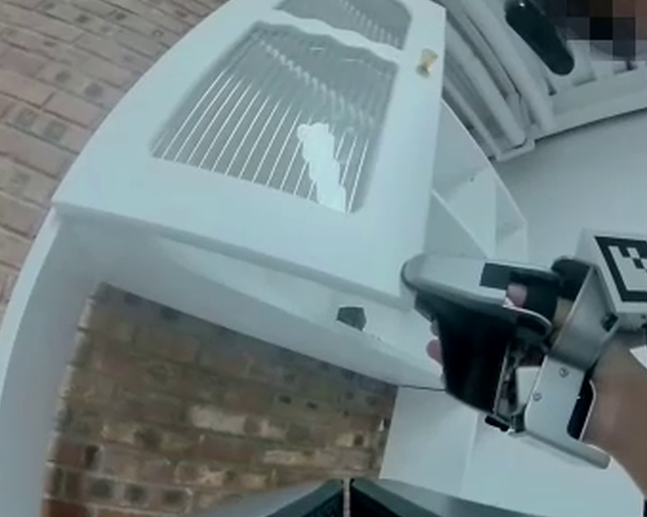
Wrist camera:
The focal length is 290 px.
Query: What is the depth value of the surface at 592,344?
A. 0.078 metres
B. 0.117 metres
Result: B
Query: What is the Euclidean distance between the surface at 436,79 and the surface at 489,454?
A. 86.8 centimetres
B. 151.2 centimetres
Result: A
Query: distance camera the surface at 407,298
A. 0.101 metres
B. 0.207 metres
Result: B
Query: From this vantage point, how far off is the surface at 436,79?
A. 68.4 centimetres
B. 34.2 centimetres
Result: B
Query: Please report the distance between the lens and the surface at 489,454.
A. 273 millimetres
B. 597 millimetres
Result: B
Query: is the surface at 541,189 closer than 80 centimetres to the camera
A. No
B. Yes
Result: A
